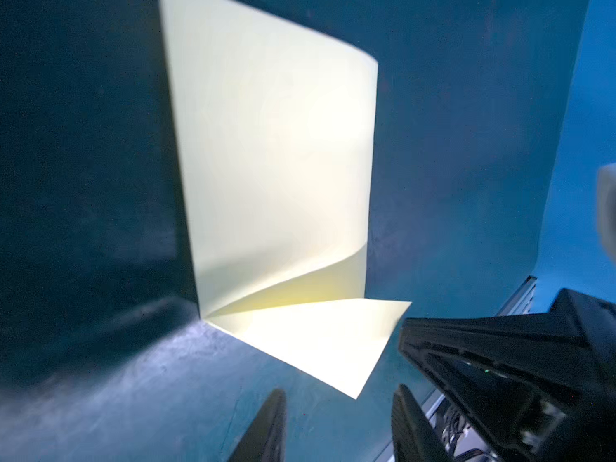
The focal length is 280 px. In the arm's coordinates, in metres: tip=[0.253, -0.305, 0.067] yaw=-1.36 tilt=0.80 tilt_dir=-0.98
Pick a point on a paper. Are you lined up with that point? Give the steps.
Paper: pixel (274, 87)
Going straight down, the gripper lands at: (260, 323)
Offset right in the image ≈ 0.005 m
Offset up in the image ≈ 0.097 m
Image right, in the arm's axes = (cos(yaw), sin(yaw)) = (cos(-1.36), sin(-1.36)) = (0.209, -0.978)
Image up, in the arm's axes = (-sin(yaw), cos(yaw)) = (0.978, 0.209)
Move = offset right · image right + offset up · image up = 0.005 · (0.209, -0.978) + 0.097 · (0.978, 0.209) = (0.096, 0.015) m
Target = tip + move = (0.253, -0.305) + (0.096, 0.015) = (0.349, -0.290) m
Length of the move = √(0.096² + 0.015²) = 0.097 m
Lined up (within 0.02 m)? 0.097 ≥ 0.02, so no
